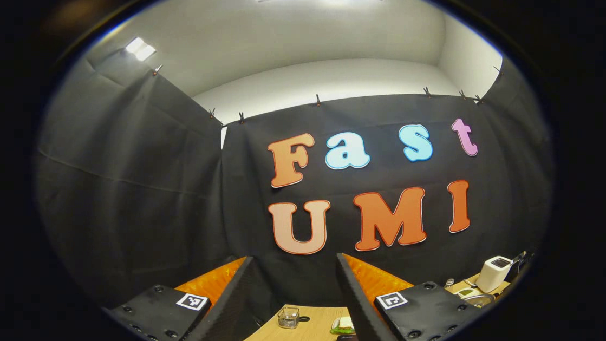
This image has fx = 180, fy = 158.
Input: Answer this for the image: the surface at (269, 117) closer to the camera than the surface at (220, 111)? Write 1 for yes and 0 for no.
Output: 1
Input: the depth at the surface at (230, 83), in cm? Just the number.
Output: 219.0
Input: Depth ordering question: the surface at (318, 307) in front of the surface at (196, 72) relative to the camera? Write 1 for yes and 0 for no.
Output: 1
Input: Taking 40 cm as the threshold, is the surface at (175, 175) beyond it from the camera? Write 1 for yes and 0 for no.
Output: 1
